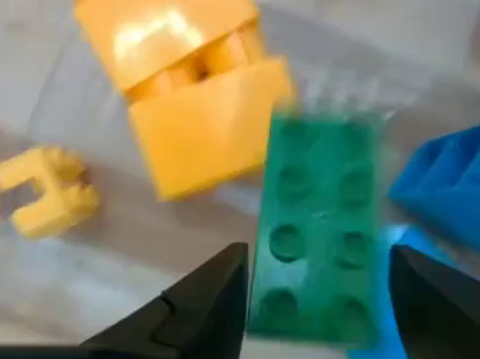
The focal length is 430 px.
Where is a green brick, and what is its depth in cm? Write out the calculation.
Position in the image: (312, 224)
Edge pixels: (311, 342), (334, 116)
Apparent size = √((334 - 311)² + (342 - 116)²) = 227 px
Actual size ≈ 5.2 cm
Distance from the camera = focal length · actual size / apparent size = 430 · 5.2 / 227 = 9.9 cm
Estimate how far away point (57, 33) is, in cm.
19.4
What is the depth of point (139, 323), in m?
0.065
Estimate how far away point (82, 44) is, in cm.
19.5
